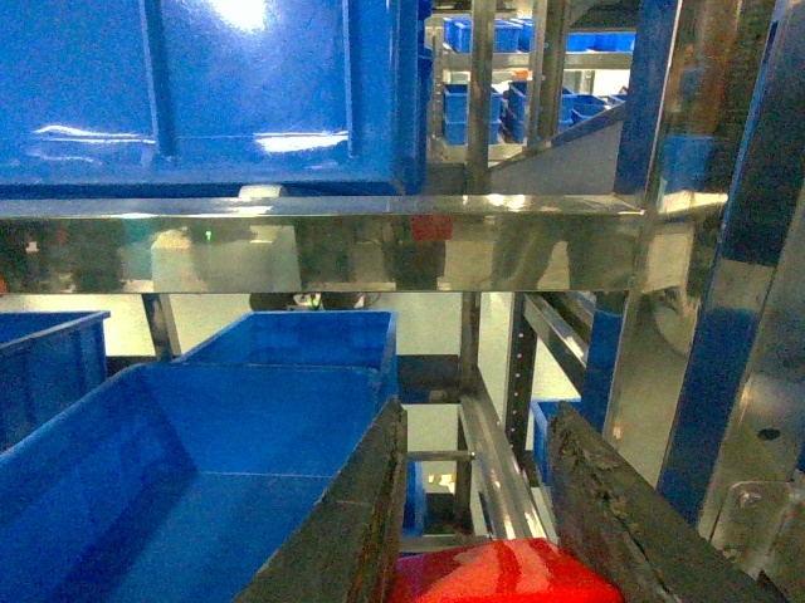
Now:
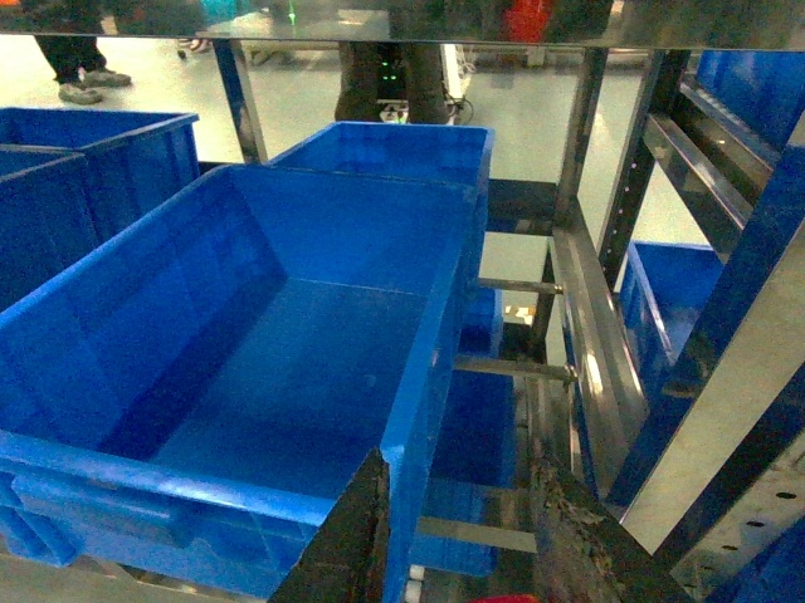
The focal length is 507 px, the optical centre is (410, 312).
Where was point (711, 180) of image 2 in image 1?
[578, 349]
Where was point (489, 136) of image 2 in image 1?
[393, 318]
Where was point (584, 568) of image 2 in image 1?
on the gripper
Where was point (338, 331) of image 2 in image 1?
[253, 525]
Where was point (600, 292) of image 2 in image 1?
[506, 454]
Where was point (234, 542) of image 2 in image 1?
out of view
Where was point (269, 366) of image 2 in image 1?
[175, 575]
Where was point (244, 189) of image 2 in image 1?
[154, 387]
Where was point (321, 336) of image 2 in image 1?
[234, 532]
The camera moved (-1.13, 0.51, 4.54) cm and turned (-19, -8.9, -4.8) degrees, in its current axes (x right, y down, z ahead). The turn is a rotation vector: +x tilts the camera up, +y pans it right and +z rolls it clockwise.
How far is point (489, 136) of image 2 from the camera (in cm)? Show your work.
Same point in image 1: (393, 318)
Lens distortion: small
Without the rotation = (393, 318) rotated by (19, 8.9, 4.8) degrees = (481, 145)
Disparity in y = 145 - 136 = 9 px, too small to triangulate
Depth ≈ 93.3 cm
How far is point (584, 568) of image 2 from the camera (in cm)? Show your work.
Same point in image 1: it moves with the camera, so can't triangulate
Depth ≈ 7.2 cm
